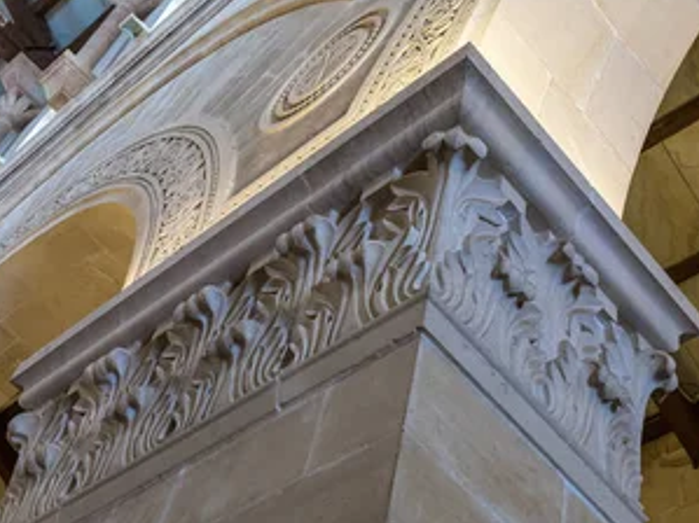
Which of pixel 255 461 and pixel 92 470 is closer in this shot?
pixel 255 461

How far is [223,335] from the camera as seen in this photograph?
8.87ft

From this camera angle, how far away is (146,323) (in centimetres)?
307

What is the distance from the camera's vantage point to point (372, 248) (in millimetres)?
2455

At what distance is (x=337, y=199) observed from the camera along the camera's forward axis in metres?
2.69

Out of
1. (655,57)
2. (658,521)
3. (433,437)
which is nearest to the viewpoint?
(433,437)

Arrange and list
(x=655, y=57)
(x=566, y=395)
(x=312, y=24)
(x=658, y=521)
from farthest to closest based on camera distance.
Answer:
(x=658, y=521)
(x=312, y=24)
(x=655, y=57)
(x=566, y=395)

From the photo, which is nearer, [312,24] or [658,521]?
[312,24]

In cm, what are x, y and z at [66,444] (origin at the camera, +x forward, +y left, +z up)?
(313, 73, -47)

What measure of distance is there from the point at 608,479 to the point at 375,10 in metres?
1.90

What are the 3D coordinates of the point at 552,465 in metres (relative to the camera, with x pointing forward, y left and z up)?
(2.35, -0.39, -0.39)

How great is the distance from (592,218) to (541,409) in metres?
0.53

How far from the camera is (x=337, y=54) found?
374cm

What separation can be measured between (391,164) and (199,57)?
3.39 m

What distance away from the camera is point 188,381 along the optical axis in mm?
2760

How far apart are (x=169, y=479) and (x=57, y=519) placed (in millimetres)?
462

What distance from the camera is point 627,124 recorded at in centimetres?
328

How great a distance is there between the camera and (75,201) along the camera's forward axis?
520cm

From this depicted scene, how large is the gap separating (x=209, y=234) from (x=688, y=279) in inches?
189

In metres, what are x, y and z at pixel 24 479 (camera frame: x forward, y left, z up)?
(3.20, 0.86, -0.58)

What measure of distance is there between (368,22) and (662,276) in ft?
4.73

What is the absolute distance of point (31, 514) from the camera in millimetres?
3019

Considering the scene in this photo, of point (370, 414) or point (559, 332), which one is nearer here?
point (370, 414)
